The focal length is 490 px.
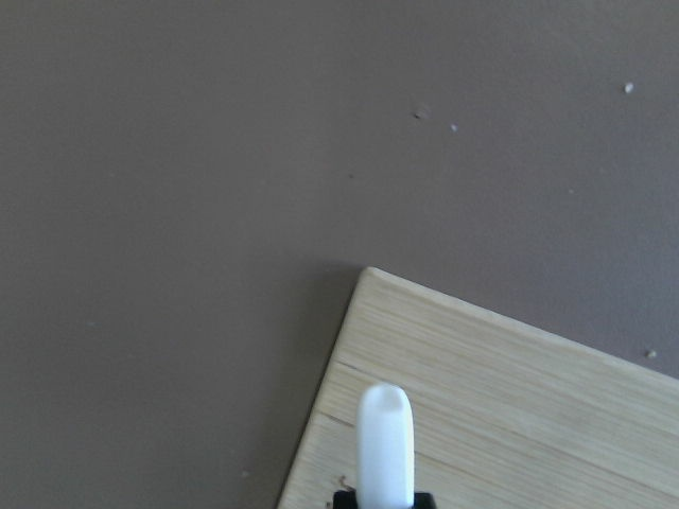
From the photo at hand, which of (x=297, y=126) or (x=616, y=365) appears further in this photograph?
(x=297, y=126)

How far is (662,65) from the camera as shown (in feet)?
0.664

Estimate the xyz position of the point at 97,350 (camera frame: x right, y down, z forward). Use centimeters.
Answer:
(-11.8, 4.7, 23.7)

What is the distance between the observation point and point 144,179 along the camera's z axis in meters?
0.233

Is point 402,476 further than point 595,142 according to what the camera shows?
No

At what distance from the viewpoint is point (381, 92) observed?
21.8 centimetres

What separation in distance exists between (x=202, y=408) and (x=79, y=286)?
0.277 ft

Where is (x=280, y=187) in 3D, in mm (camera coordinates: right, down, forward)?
(-28, -30, 225)

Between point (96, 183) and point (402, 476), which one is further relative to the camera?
point (96, 183)

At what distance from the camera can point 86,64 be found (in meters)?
0.235

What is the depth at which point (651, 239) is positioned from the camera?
20.4cm

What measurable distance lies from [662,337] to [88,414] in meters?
0.263

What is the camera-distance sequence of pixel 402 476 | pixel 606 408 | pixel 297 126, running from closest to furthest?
pixel 402 476, pixel 606 408, pixel 297 126

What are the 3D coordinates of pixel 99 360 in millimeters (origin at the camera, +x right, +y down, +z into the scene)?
(-117, 52, 237)

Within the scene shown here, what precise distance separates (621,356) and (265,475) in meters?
0.165

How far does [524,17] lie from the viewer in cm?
20.9

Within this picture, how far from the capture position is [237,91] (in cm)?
22.6

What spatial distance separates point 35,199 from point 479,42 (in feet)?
0.725

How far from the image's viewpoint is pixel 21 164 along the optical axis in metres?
0.241

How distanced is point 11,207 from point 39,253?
28 mm

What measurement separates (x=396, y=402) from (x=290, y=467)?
103 millimetres

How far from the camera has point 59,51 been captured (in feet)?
0.777

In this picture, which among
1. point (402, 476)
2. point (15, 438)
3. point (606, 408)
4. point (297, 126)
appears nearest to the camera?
point (402, 476)
